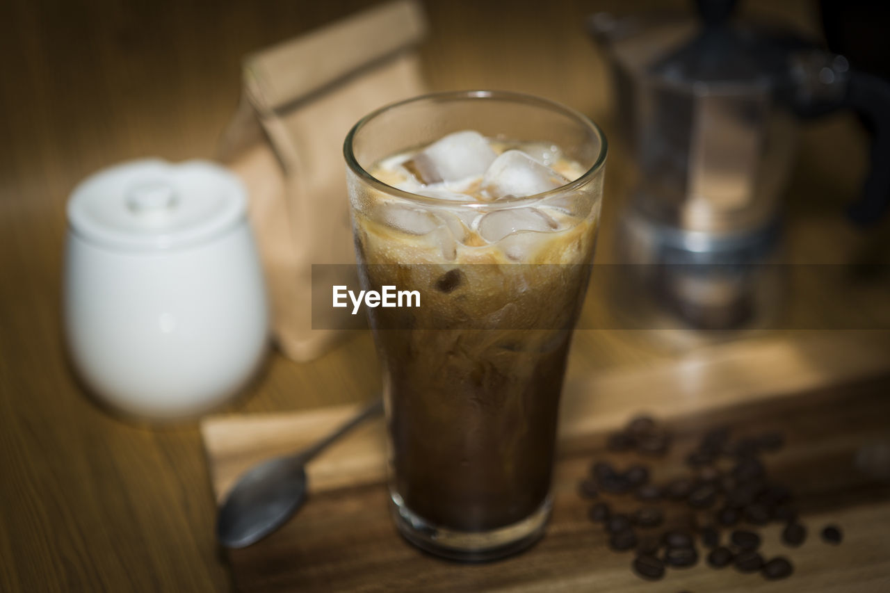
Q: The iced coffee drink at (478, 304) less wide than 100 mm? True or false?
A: True
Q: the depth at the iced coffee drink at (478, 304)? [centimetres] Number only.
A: 45.0
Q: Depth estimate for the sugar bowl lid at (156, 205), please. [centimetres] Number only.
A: 55.0
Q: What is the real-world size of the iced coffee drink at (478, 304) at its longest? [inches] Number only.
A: 5.8
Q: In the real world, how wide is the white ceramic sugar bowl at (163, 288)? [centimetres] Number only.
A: 7.5
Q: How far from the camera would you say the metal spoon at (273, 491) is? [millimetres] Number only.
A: 523
